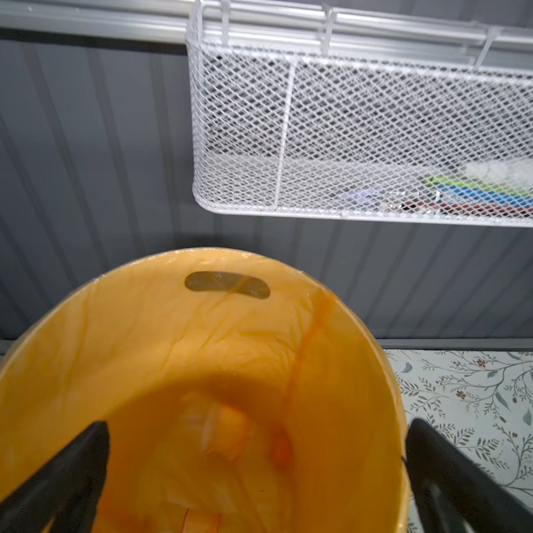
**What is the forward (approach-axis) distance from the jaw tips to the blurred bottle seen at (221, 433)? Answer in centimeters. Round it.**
17 centimeters

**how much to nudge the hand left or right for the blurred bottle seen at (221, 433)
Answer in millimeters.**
Left: 39 millimeters

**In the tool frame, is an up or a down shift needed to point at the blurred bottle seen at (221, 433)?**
Down

